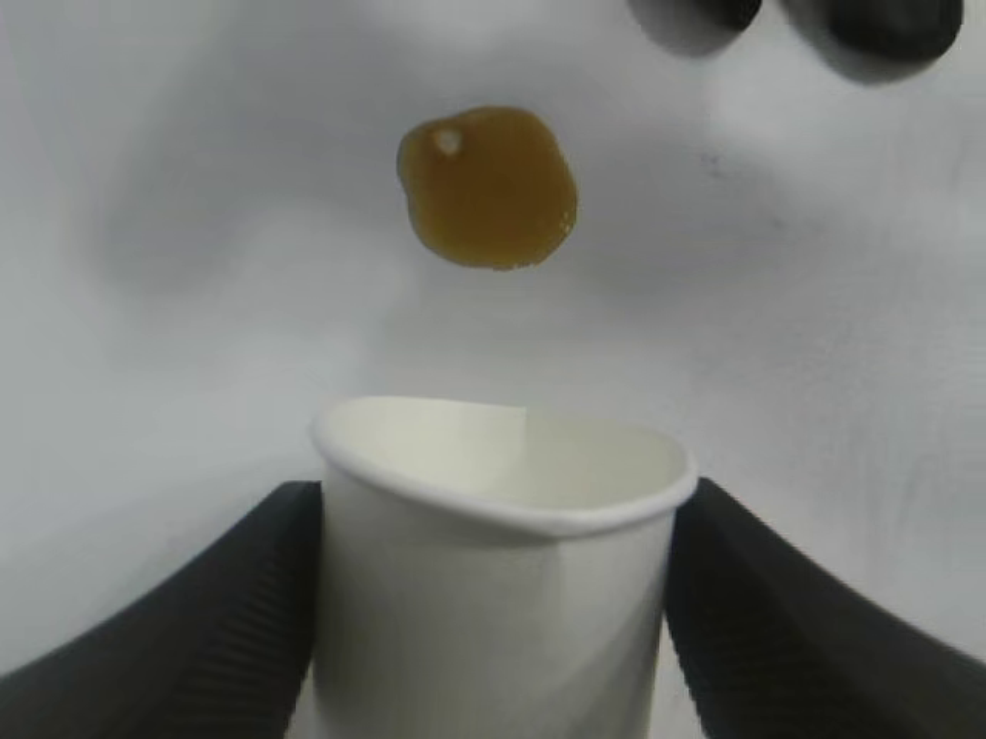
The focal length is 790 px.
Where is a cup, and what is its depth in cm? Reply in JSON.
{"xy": [498, 538], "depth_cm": 9.4}
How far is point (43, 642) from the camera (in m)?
0.156
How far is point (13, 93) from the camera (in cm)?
18.5
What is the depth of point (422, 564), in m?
0.097
